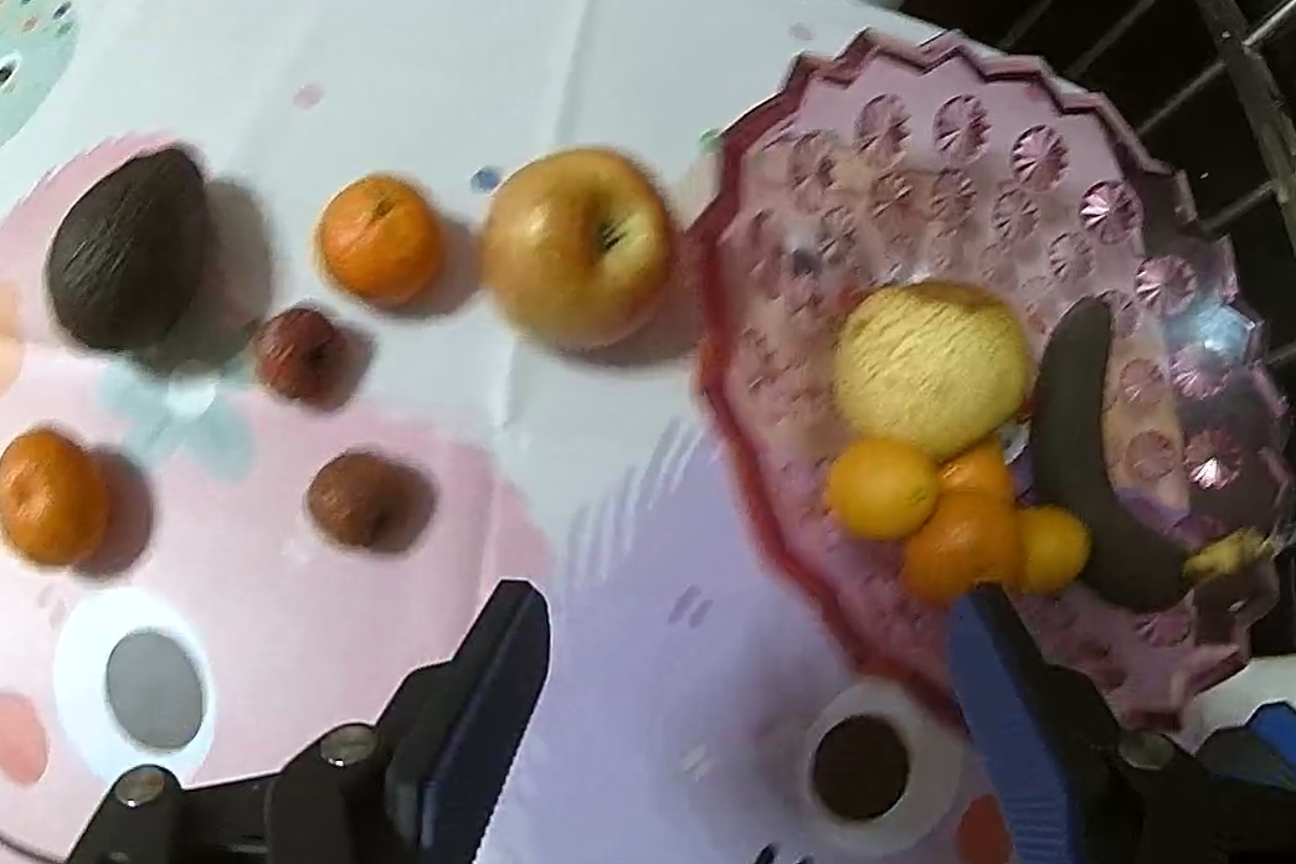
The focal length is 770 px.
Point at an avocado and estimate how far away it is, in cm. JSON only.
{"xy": [126, 258], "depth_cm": 17.5}
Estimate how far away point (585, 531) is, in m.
0.25
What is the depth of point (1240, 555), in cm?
20.8
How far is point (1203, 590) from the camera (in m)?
0.26
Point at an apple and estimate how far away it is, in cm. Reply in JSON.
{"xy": [581, 231], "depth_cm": 22.0}
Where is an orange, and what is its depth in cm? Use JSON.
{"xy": [381, 242], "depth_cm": 22.2}
